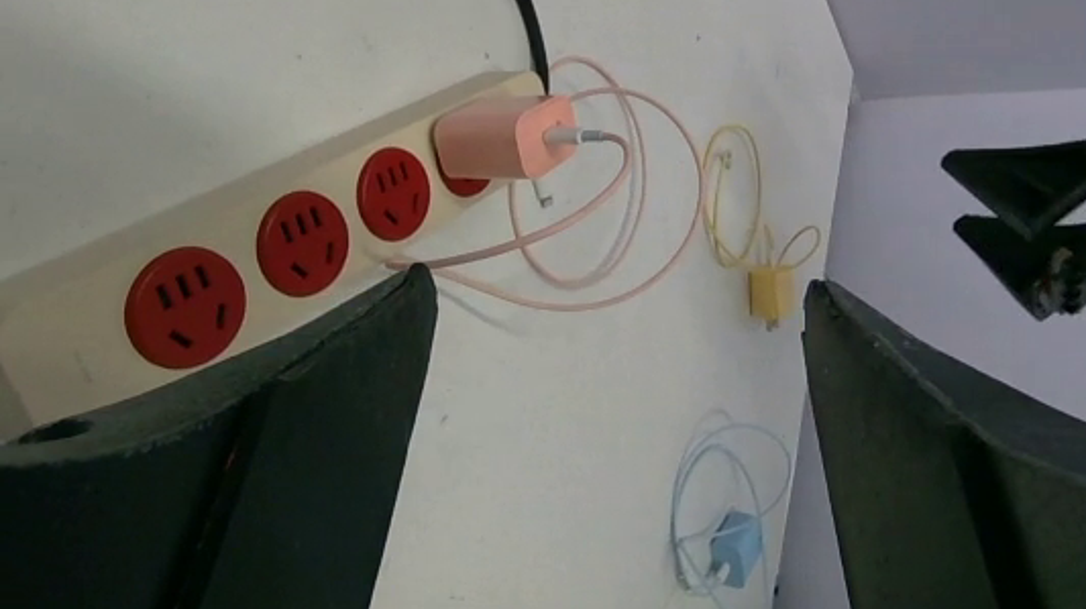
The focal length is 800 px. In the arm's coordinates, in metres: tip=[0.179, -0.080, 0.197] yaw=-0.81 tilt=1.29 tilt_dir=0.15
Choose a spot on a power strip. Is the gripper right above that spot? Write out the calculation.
Power strip: pixel (229, 269)
Where the gripper would land: (113, 261)
Offset right in the image ≈ 0.034 m
Offset up in the image ≈ -0.003 m
Image right, in the arm's axes = (cos(yaw), sin(yaw)) = (cos(-0.81), sin(-0.81)) = (0.689, -0.724)
Image up, in the arm's axes = (-sin(yaw), cos(yaw)) = (0.724, 0.689)
Move = offset right · image right + offset up · image up = 0.034 · (0.689, -0.724) + (-0.003) · (0.724, 0.689) = (0.021, -0.027) m
New position = tip + move = (0.179, -0.080) + (0.021, -0.027) = (0.200, -0.107) m
Length of the move = √(0.021² + (-0.027)²) = 0.034 m
Lined up (within 0.02 m)? 0.034 ≥ 0.02, so no
